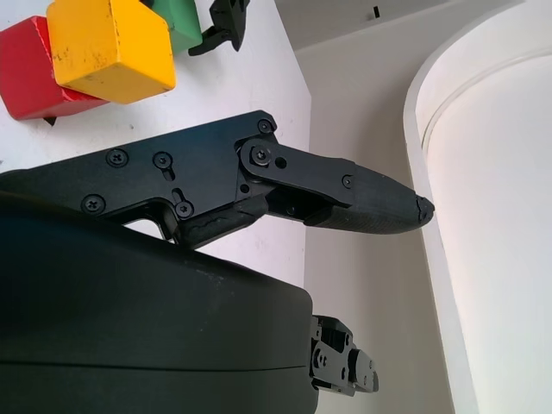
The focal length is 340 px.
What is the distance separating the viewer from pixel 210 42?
0.374 metres

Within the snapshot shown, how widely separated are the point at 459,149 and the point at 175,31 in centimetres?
86.5

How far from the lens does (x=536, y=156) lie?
0.826m

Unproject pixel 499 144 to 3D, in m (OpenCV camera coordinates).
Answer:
(0.571, -0.166, 0.886)

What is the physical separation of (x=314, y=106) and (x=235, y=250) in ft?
2.570

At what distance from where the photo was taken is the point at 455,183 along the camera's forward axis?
90.2 cm

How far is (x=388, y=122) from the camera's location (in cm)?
103.3

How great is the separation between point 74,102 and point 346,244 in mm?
771

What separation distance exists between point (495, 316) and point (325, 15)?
1.190 meters

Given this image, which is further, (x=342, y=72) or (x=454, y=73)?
(x=342, y=72)

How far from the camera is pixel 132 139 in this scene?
0.313 meters

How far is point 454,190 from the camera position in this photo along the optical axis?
0.895 metres

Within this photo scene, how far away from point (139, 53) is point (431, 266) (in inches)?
25.93

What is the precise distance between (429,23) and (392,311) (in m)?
0.932

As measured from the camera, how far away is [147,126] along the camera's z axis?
0.335 metres

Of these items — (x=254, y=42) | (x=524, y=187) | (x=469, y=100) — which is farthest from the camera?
(x=469, y=100)

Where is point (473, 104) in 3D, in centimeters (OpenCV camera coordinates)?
(55.1, -29.6, 97.2)

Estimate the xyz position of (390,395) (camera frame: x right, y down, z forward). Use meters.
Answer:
(0.226, 0.397, 0.709)

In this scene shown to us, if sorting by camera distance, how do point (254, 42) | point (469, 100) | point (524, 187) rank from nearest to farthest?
point (254, 42) → point (524, 187) → point (469, 100)

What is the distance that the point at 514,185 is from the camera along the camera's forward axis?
827 millimetres

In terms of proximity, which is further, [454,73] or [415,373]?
[454,73]

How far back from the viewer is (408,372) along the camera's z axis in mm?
722

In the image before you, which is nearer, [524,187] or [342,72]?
[524,187]
